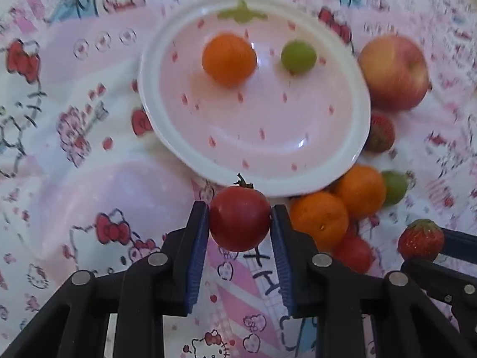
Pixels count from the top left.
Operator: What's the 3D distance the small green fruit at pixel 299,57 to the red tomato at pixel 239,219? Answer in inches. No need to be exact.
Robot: 6 in
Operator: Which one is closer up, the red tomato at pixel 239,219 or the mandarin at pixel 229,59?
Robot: the red tomato
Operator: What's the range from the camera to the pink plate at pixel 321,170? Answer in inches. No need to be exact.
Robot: 7 in
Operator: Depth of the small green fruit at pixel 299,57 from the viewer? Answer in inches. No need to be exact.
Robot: 9 in
